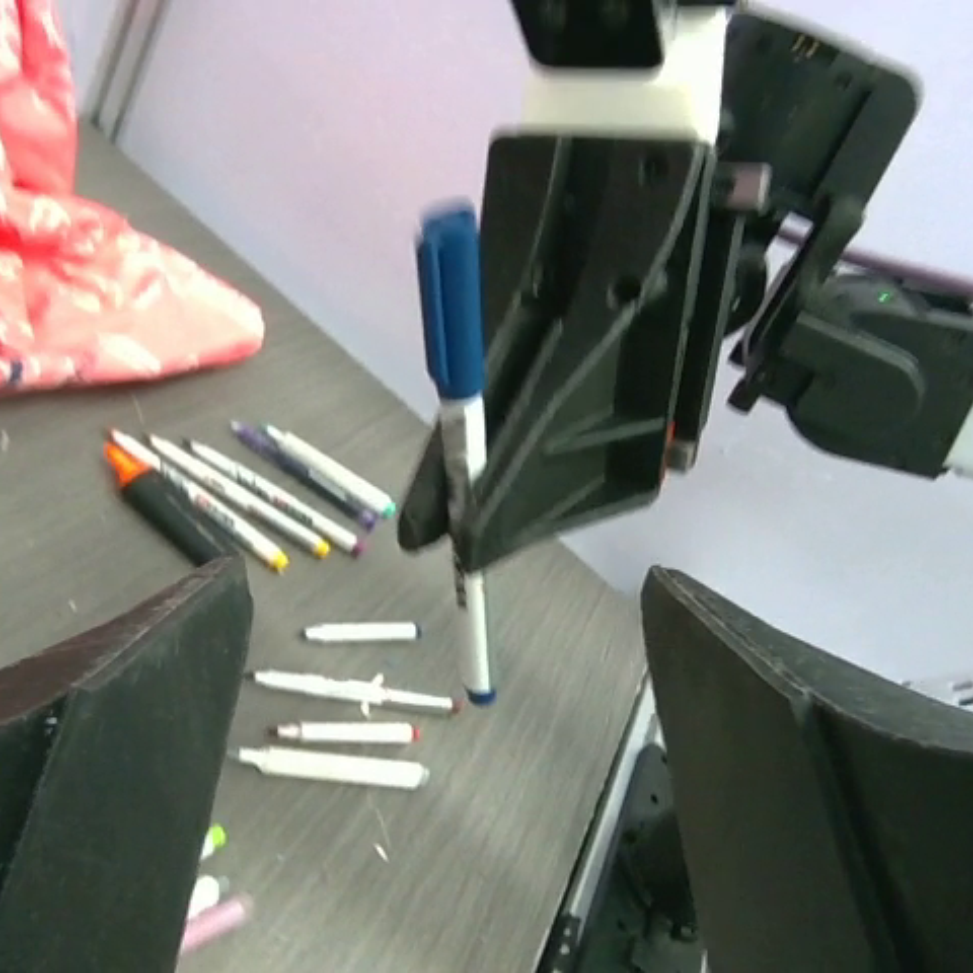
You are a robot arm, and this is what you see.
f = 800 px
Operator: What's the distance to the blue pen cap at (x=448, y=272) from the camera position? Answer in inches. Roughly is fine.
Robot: around 6 inches
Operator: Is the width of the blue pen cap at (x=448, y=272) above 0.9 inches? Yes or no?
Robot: no
